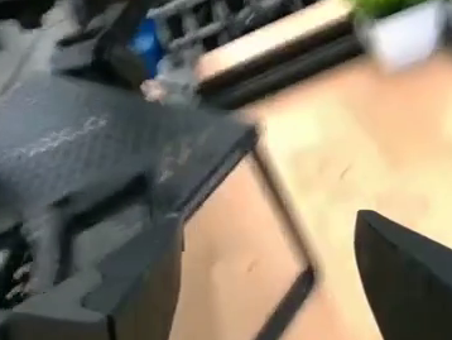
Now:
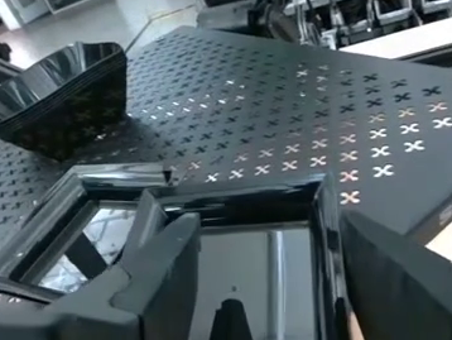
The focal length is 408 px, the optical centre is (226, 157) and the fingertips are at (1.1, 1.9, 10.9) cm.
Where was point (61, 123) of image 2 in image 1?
out of view
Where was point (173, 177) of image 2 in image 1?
[21, 227]
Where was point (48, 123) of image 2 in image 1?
out of view
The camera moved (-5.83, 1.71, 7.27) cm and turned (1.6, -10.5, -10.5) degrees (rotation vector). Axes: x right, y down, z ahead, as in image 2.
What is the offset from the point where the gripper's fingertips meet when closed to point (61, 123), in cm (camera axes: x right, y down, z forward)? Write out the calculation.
In image 1: out of view, so can't triangulate
Depth by eye ≈ 23.6 cm
Right of the camera = (x − centre x) × depth / focal length = (61 − 226) × 23.6 / 408 = -9.5 cm
Down from the camera = (y − centre y) × depth / focal length = (123 − 157) × 23.6 / 408 = -2.0 cm
Offset = (right, down, depth) − fingertips = (-9.5, -2.0, 23.6) − (1.1, 1.9, 10.9) = (-10.6, -3.9, 12.7) cm
Between the fingers? no
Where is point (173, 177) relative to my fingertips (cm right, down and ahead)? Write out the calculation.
In image 1: (21, 227)
Lens distortion: small
Without the rotation = (21, 227) rotated by (-1.6, 10.5, 10.5) degrees = (97, 204)
Parallax in x = 97 − 173 = -76 px
Pixels from centre = 97 − 226 = -129 px
Depth = (focal length × move right − pixels from centre × move ahead) / parallax = (408 × (-5.83) − (-129) × 7.27) / (-76) = (-2378.64 − (-937.83)) / (-76) = -1440.81 / (-76) = 19.0 cm
Right of the camera = (x − centre x) × depth / focal length = (173 − 226) × 19.0 / 408 = -2.5 cm
Down from the camera = (y − centre y) × depth / focal length = (177 − 157) × 19.0 / 408 = 0.9 cm
Offset = (right, down, depth) − fingertips = (-2.5, 0.9, 19.0) − (1.1, 1.9, 10.9) = (-3.6, -1.0, 8.1) cm
Between the fingers? no
